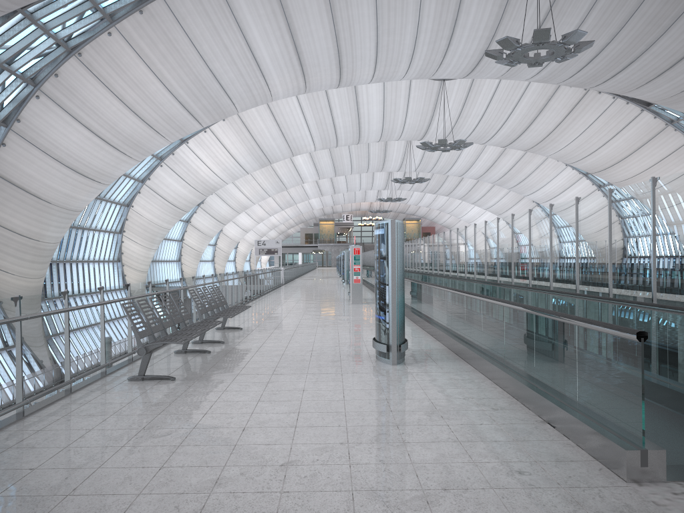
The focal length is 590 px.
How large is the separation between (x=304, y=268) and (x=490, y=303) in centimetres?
5380

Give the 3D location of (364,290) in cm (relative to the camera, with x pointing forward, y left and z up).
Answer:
(2701, -102, -154)

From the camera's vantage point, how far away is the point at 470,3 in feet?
88.2

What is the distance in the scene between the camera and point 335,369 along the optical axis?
7.38 m

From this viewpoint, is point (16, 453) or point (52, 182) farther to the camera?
point (52, 182)

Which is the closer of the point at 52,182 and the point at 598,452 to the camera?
the point at 598,452

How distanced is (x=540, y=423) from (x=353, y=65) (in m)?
28.3

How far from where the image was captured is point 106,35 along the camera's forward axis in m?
24.8

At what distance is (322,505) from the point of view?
3.29 m

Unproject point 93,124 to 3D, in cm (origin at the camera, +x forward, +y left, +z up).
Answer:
(2800, 1176, 624)

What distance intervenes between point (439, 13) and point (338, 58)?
5.36 meters

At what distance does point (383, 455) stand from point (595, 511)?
1.43 metres

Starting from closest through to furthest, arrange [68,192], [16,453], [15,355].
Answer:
[16,453] → [15,355] → [68,192]

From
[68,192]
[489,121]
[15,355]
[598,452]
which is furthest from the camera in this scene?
[489,121]

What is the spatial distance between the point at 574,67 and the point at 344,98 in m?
17.2

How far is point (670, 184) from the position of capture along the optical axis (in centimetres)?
593

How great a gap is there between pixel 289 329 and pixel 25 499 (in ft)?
27.4

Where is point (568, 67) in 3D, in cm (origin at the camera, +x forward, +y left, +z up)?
(3186, -1216, 1019)

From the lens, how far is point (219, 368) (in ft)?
24.7

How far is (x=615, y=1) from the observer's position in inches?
1047

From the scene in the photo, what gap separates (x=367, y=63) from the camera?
30.9m

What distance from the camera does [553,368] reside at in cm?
504

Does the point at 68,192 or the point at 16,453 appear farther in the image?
the point at 68,192
